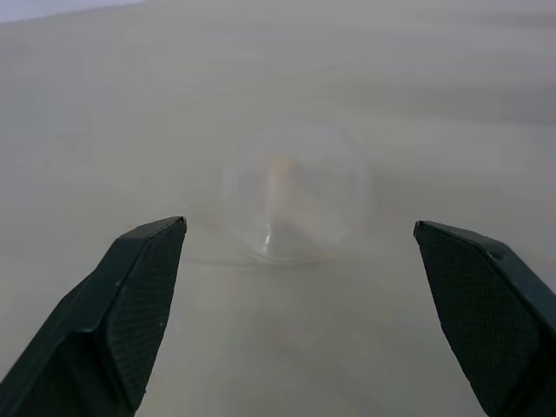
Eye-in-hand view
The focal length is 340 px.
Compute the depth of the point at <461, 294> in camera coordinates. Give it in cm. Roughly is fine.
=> roughly 8 centimeters
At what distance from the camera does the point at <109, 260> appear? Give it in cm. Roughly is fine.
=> roughly 7 centimeters
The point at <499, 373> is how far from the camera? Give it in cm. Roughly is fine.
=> roughly 6 centimeters
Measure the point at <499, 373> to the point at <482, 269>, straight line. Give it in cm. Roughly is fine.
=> roughly 2 centimeters
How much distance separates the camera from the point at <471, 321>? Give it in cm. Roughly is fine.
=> roughly 7 centimeters
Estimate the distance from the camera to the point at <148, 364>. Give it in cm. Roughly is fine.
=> roughly 7 centimeters
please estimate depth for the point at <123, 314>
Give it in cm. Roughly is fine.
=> roughly 6 centimeters
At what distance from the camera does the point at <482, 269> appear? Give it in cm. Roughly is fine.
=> roughly 7 centimeters
